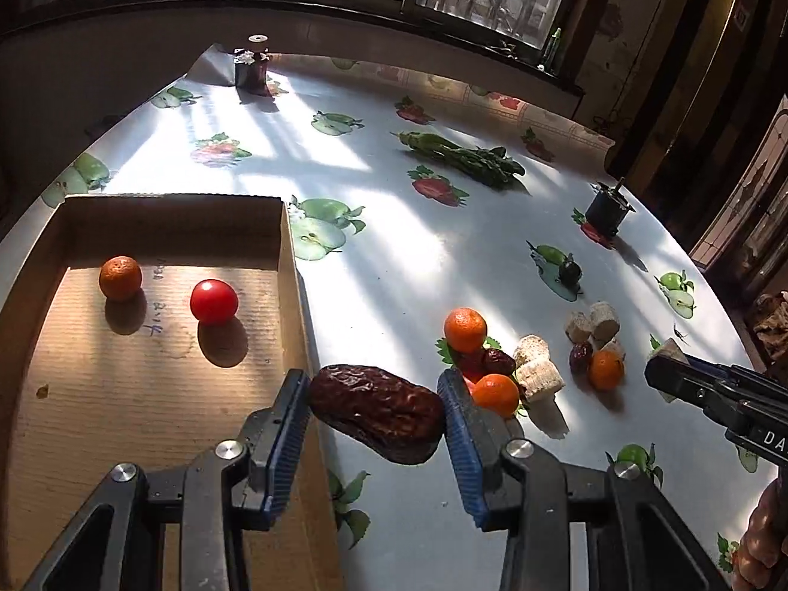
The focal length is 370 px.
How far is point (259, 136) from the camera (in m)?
0.43
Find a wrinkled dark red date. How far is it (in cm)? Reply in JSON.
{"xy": [398, 418], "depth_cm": 10.2}
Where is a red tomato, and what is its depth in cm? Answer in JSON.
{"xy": [212, 299], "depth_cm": 21.3}
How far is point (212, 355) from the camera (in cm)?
21.3
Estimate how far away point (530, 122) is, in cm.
65.2
